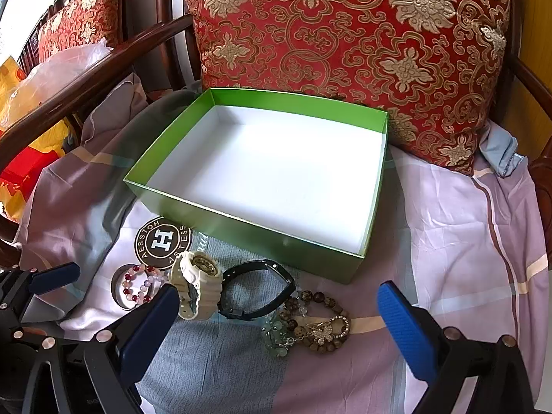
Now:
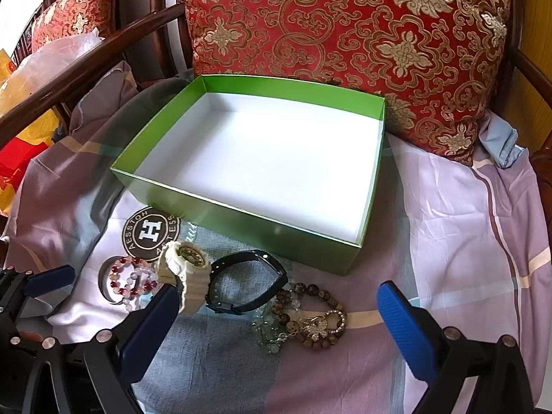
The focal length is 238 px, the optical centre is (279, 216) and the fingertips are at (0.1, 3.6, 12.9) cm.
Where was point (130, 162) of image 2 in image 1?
[142, 174]
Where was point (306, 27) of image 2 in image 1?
[311, 43]
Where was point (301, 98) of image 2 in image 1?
[307, 112]
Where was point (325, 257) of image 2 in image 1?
[330, 266]
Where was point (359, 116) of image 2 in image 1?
[363, 129]
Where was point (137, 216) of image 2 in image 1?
[149, 226]
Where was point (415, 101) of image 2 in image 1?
[416, 115]
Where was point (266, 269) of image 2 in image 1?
[275, 277]
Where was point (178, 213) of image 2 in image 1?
[189, 224]
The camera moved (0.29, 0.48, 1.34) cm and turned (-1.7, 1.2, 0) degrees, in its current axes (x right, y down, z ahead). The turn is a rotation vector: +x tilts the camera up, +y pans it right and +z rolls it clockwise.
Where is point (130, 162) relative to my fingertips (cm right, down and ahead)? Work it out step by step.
In image 1: (142, 174)
Lens distortion: too large to triangulate
Depth by eye ≈ 24.4 cm
Right of the camera ≈ -18.3 cm
Down from the camera ≈ -6.6 cm
From the fingertips = (right, down, depth) - fingertips = (-18.3, -6.6, 24.4) - (0.1, 3.6, 12.9) = (-18.4, -10.2, 11.5) cm
If I closed now, would that point be between the fingertips? no
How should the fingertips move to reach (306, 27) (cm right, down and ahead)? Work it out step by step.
In image 1: (311, 43)
Lens distortion: too large to triangulate
Depth by eye ≈ 19.8 cm
Right of the camera ≈ 2.9 cm
Down from the camera ≈ -20.7 cm
From the fingertips = (right, down, depth) - fingertips = (2.9, -20.7, 19.8) - (0.1, 3.6, 12.9) = (2.8, -24.3, 6.9) cm
If I closed now, would that point be between the fingertips? no
